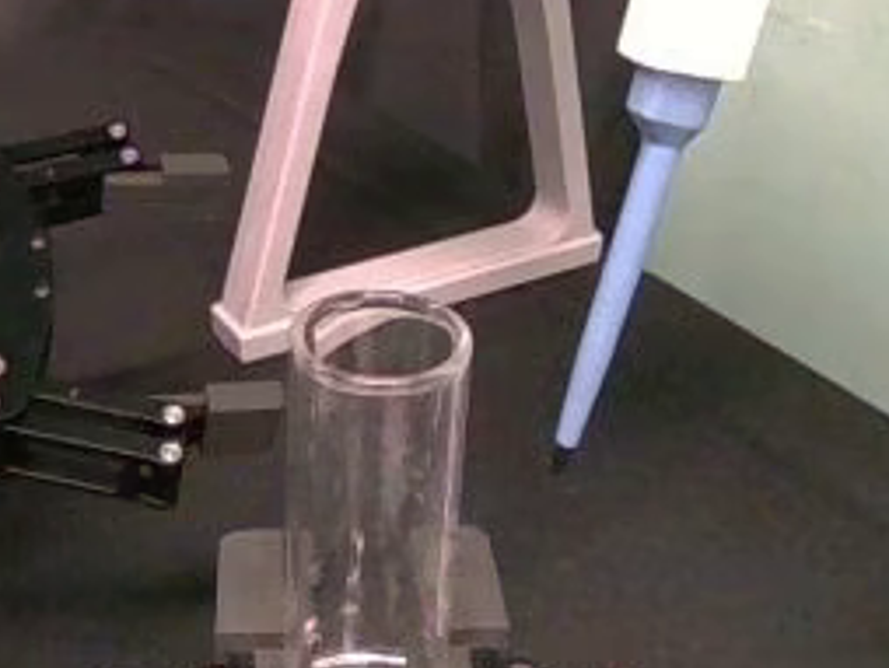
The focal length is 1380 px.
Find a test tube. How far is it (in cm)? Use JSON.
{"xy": [379, 358], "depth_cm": 14.1}
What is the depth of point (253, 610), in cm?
14.7
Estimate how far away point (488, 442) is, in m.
0.47
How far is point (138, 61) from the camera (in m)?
0.78
